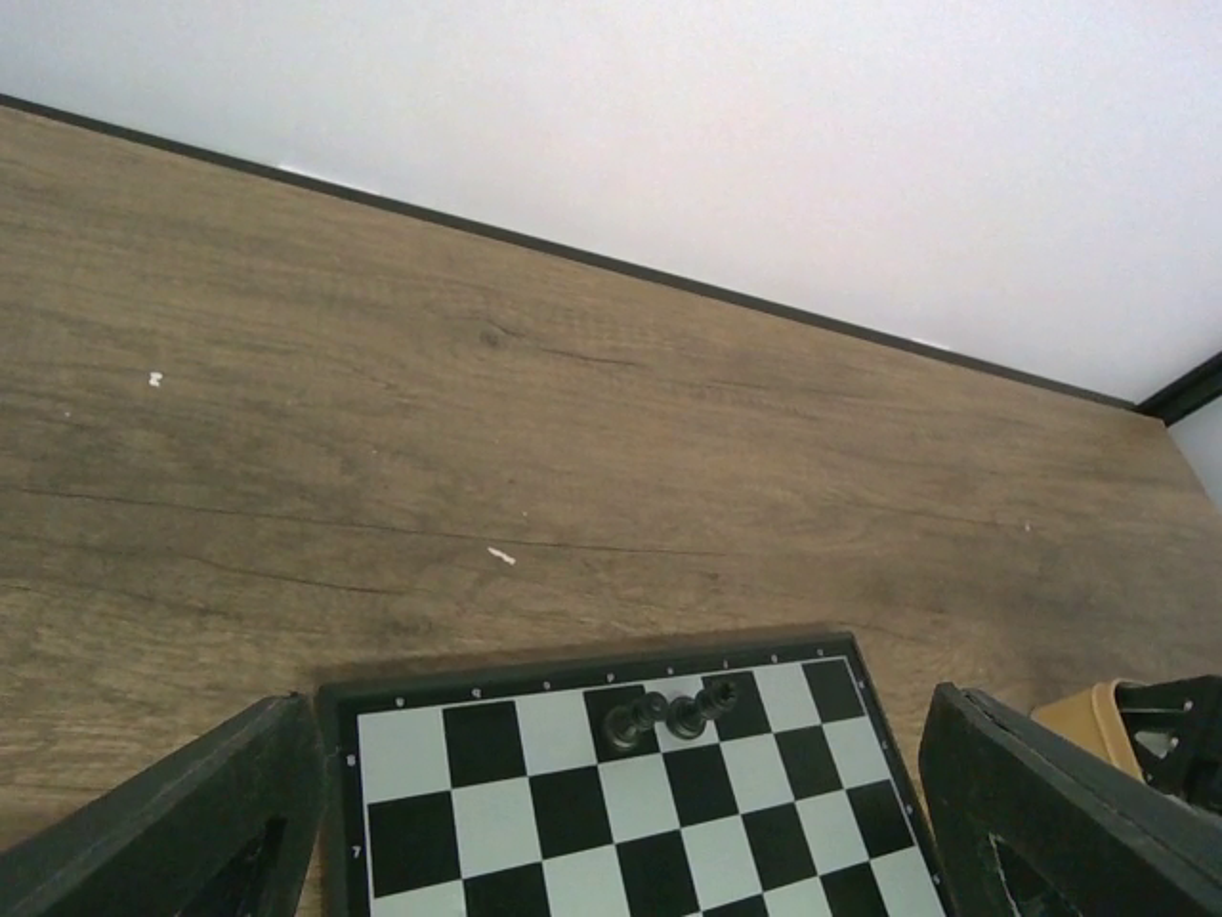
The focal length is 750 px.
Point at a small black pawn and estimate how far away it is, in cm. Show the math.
Position in the image: (690, 715)
Opposite edges: (671, 731), (729, 682)
Size in the image = sqrt((729 - 671)^2 + (731 - 682)^2) = 76 px
Real size: about 3.5 cm
Distance = focal length * real size / size in the image = 750 * 3.5 / 76 = 34.5 cm
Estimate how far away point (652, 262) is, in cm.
58.0
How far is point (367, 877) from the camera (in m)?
0.262
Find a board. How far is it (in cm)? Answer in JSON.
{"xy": [485, 797], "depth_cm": 29.2}
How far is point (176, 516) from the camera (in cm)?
31.8
